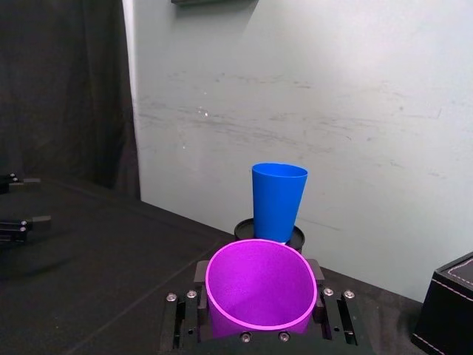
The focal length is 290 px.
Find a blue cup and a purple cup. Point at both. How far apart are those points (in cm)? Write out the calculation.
Blue cup: at (278, 181), depth ≈ 30.5 cm
Purple cup: at (260, 282), depth ≈ 16.7 cm
Difference in the image plane ≈ 6.4 cm
Depth difference = 30.5 - 16.7 = 13.8 cm
Total distance = sqrt(difference in the image plane^2 + depth difference^2) = sqrt(6.4^2 + 13.8^2) = 15.2 cm
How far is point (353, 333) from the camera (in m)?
0.120
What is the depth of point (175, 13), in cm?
85.0
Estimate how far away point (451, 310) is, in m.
0.293
